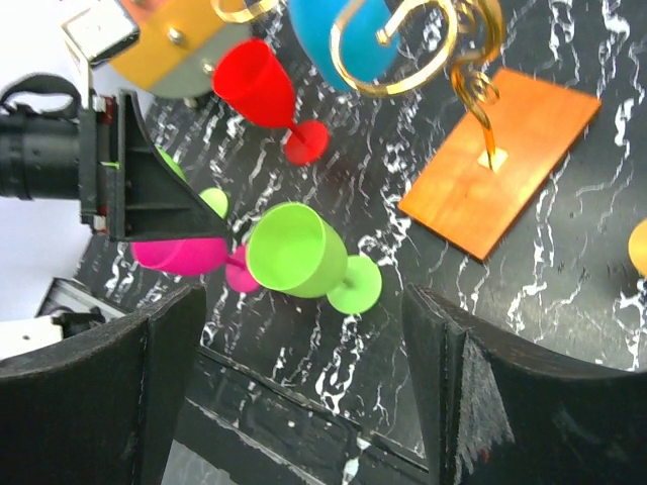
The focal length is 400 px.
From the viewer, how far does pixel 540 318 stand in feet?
1.306

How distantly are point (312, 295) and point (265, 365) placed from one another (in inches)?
7.57

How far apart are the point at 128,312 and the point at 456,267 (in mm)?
532

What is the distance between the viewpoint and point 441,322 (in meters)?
0.104

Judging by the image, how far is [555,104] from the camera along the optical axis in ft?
1.425

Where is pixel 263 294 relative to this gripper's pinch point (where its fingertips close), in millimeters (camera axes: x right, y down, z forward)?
(-77, 50, 405)

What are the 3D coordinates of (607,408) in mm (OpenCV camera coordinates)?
(36, 20, 50)

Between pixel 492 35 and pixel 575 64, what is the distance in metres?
0.278

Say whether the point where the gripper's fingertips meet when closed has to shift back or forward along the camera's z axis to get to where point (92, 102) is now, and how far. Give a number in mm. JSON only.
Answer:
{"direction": "forward", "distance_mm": 106}

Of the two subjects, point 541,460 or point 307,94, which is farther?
point 307,94

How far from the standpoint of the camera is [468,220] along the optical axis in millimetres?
439

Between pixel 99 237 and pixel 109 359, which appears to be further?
pixel 99 237

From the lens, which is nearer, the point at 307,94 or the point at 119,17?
the point at 119,17

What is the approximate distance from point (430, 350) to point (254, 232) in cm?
28.5

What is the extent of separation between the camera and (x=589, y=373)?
0.203 feet

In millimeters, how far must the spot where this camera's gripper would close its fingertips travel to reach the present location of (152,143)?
181

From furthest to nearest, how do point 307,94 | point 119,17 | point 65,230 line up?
1. point 65,230
2. point 307,94
3. point 119,17

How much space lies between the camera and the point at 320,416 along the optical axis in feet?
1.545

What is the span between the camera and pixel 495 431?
0.241ft

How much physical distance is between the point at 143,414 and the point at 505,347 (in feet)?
0.279

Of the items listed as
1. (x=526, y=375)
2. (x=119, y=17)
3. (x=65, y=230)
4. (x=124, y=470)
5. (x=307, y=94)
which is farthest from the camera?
(x=65, y=230)

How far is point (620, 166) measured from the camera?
16.03 inches

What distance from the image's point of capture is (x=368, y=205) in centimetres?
52.3

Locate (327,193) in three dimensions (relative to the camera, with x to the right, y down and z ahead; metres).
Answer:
(0.004, -0.074, 0.558)

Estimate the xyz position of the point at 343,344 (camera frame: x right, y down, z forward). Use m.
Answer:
(0.023, 0.118, 0.482)

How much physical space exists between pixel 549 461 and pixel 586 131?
1.552 ft

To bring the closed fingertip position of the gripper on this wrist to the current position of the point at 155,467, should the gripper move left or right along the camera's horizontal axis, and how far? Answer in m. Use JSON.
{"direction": "left", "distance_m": 0.036}
